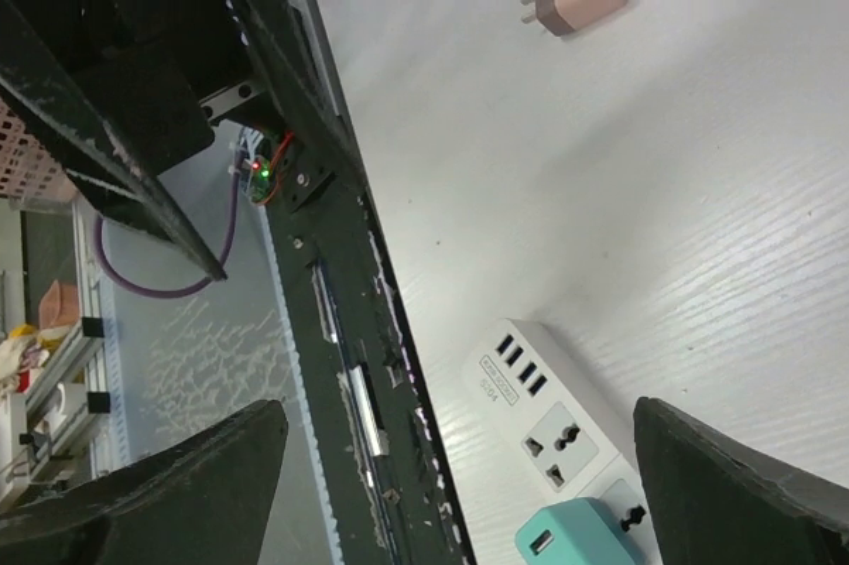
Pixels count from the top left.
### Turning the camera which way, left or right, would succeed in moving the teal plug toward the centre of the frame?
right

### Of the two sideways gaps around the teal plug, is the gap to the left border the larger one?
yes

